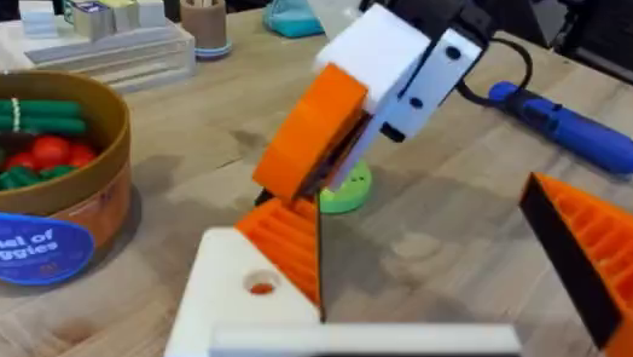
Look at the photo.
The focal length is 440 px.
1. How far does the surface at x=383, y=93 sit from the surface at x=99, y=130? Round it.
Around 26 cm.
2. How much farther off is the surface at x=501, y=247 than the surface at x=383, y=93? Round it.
24 cm farther.
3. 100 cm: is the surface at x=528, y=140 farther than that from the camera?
no
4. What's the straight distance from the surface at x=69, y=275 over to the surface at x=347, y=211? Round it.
Around 23 cm, point to point.
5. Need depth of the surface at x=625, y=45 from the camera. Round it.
156 cm, roughly.
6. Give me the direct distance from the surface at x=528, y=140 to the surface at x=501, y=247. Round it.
Around 22 cm.
